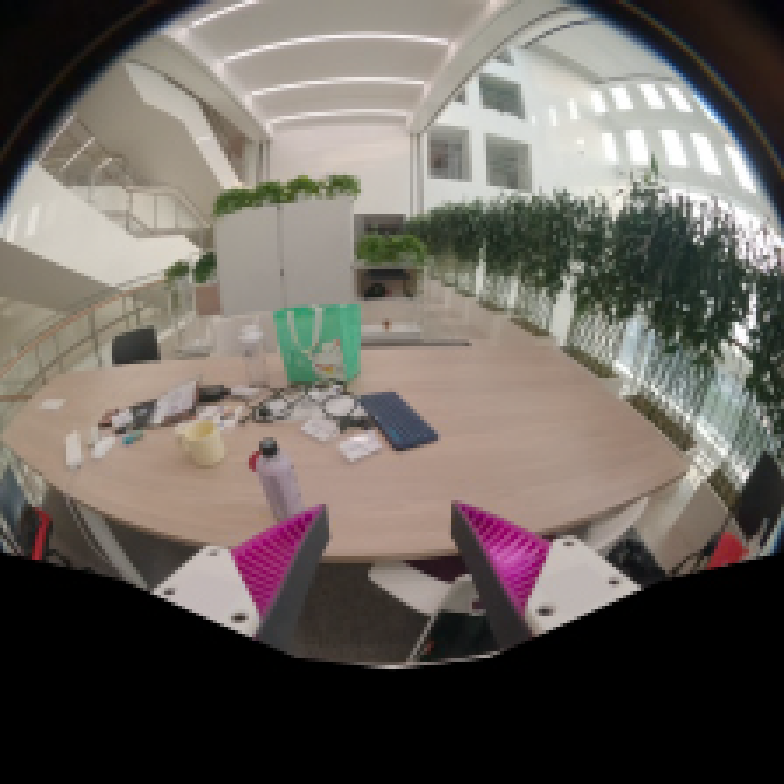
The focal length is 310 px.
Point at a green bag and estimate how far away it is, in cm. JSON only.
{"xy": [316, 344], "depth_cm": 97.5}
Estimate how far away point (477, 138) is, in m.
4.347
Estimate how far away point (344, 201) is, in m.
2.736
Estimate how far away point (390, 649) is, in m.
1.022
